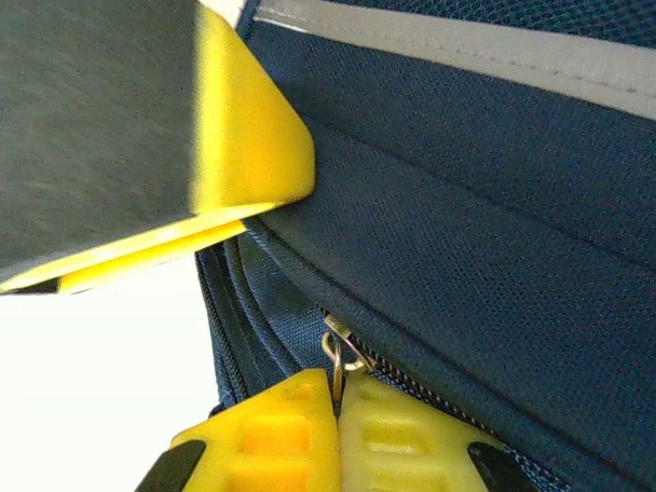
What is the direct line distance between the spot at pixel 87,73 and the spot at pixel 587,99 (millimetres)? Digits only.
76
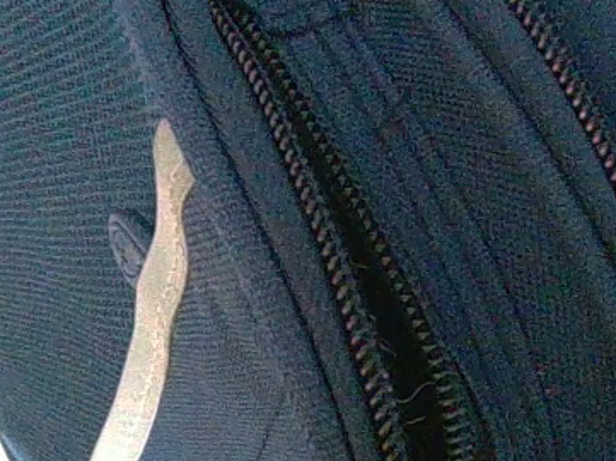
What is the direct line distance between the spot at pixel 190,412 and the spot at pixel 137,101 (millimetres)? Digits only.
59
